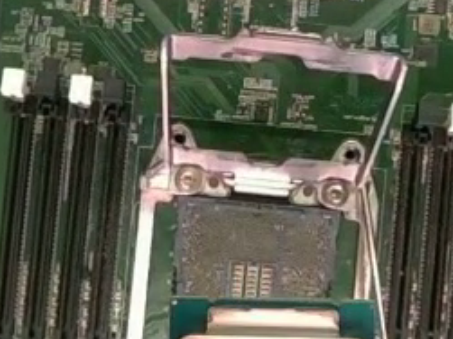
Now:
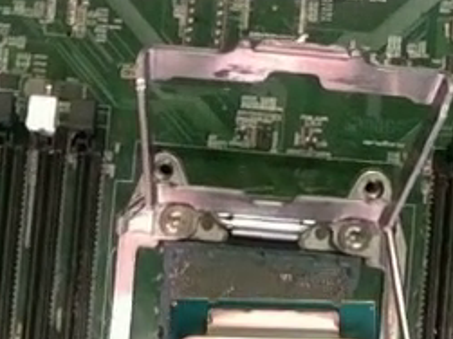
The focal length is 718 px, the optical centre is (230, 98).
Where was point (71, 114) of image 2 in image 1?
[103, 91]
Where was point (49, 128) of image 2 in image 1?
[86, 102]
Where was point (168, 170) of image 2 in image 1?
[182, 139]
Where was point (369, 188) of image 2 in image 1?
[348, 155]
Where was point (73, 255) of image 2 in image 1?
[103, 207]
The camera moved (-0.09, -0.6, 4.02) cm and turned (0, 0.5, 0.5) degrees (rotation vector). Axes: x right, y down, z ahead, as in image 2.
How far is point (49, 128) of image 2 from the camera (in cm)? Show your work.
Match in image 1: (86, 102)
Lens distortion: small
Without the rotation = (86, 102) rotated by (0, -0.5, -0.5) degrees = (80, 103)
Shift in x = 80 - 49 = 31 px
Pixels from centre = 80 - 230 = -150 px
Depth = (focal length * move right - pixels from centre * move ahead) / shift = (718 * (-0.09) - (-150) * 4.02) / 31 = (-64.62 - (-603)) / 31 = 538.38 / 31 = 17.4 cm
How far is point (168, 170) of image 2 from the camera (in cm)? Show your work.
Match in image 1: (182, 139)
Lens distortion: small
Without the rotation = (182, 139) rotated by (0, -0.5, -0.5) degrees = (176, 139)
Shift in y = 139 - 170 = -31 px
Pixels from centre = 139 - 98 = 41 px
Depth = (focal length * move down - pixels from centre * move ahead) / shift = (718 * (-0.6) - 41 * 4.02) / (-31) = (-430.8 - 164.82) / (-31) = -595.62 / (-31) = 19.2 cm
